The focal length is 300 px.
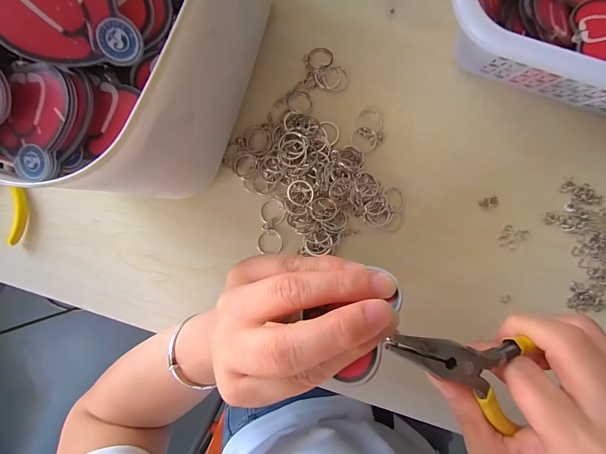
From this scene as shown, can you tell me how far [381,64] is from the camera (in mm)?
276

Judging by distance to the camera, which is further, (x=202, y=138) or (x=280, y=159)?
(x=280, y=159)

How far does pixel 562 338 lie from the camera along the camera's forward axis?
14.0cm

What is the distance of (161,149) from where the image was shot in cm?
16.4

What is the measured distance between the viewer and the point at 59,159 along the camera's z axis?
5.59 inches

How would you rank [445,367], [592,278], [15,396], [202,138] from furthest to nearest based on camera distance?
[15,396]
[592,278]
[202,138]
[445,367]

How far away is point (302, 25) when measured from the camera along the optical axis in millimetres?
272

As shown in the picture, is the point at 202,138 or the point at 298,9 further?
the point at 298,9

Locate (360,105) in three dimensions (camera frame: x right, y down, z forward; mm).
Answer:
(53, -113, 277)

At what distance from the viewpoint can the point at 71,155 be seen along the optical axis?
145 mm

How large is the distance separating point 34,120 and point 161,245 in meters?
0.165

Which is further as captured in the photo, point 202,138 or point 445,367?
point 202,138

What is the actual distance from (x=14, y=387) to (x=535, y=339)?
1.658 m

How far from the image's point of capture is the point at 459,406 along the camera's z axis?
152 mm

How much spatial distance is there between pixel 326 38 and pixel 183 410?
0.363 metres

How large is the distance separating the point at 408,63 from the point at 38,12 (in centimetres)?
26.6

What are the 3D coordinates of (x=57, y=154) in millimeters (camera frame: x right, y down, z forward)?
(-117, -34, 141)

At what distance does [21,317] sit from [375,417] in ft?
2.841

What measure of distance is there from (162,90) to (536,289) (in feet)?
1.063

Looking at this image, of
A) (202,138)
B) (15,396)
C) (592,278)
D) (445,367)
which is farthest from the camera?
(15,396)

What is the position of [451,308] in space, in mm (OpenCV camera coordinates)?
(131, 72, 261)

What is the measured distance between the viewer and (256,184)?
27.9 cm

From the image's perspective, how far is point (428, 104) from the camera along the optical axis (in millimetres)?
275
